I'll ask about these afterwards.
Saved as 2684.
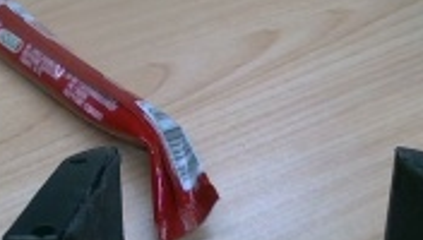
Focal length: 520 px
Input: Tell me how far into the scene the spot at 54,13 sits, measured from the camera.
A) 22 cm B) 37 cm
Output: A)
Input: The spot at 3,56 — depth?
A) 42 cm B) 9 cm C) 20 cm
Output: C)
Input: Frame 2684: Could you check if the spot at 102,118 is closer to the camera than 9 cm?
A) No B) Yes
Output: A)
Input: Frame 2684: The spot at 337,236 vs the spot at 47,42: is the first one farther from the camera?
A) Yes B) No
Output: B)
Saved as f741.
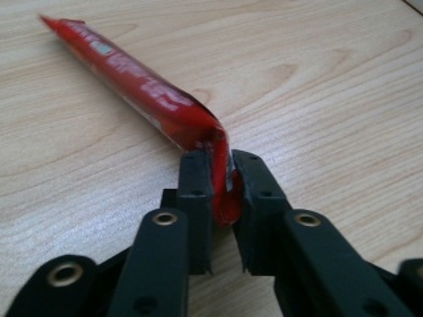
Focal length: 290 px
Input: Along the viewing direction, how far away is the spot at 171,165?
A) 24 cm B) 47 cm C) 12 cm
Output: C)
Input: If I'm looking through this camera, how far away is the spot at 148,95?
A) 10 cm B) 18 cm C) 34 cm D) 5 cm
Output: A)
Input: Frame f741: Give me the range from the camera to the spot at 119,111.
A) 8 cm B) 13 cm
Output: B)
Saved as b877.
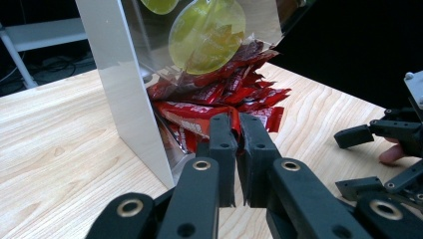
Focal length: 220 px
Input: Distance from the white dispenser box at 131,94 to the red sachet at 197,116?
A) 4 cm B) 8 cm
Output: B)
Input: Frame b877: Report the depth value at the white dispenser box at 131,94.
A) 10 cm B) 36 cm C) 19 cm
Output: C)
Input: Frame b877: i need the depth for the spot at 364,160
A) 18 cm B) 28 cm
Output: B)
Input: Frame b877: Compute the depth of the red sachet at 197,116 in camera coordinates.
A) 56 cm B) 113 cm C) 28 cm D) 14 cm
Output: D)
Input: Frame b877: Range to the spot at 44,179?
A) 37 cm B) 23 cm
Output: B)
